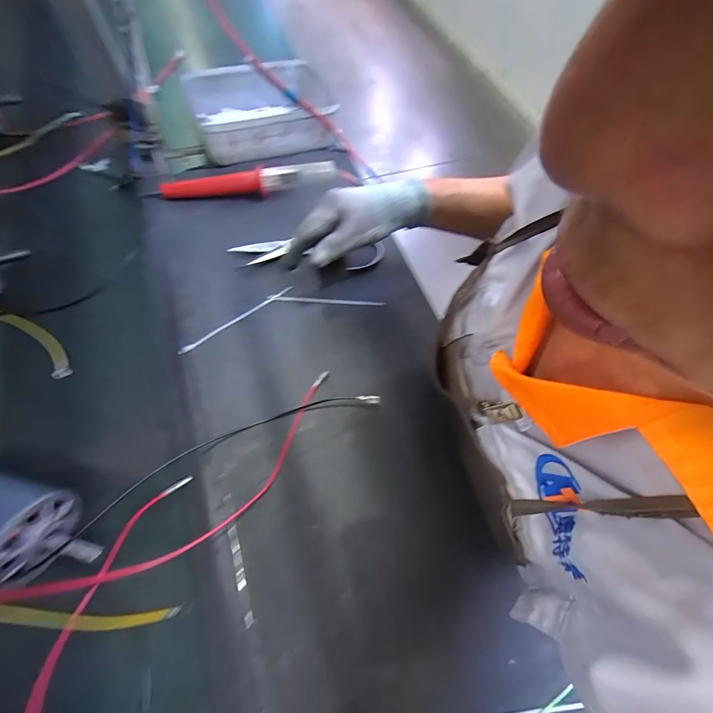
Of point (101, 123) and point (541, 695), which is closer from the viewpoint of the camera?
point (541, 695)

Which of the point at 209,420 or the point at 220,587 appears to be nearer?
the point at 220,587

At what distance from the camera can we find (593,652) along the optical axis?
0.469 feet

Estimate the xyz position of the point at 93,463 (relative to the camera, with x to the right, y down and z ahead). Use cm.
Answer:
(-27.1, 11.0, 34.6)

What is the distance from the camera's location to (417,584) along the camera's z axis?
0.997 ft

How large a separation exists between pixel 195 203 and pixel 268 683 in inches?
22.48

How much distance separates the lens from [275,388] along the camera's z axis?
1.255 feet

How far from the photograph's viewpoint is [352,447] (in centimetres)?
36.6

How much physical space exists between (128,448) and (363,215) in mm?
343

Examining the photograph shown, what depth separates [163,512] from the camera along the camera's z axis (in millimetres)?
319

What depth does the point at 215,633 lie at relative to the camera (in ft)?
0.944

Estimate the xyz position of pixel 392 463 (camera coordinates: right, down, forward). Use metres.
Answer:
(0.039, 0.115, 0.360)

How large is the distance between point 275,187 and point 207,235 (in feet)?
0.400

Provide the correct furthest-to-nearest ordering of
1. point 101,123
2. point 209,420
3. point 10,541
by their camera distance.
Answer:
point 101,123, point 209,420, point 10,541

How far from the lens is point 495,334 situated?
0.245 metres

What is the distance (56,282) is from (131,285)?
0.293 feet

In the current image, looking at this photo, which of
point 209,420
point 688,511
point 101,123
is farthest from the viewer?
point 101,123

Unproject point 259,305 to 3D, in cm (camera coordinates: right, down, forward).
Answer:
(-12.5, -6.6, 43.3)

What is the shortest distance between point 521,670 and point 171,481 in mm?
355

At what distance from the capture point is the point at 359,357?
0.402 metres

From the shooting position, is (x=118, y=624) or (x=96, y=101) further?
(x=96, y=101)

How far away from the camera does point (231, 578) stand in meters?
0.303

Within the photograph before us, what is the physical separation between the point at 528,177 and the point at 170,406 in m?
0.398
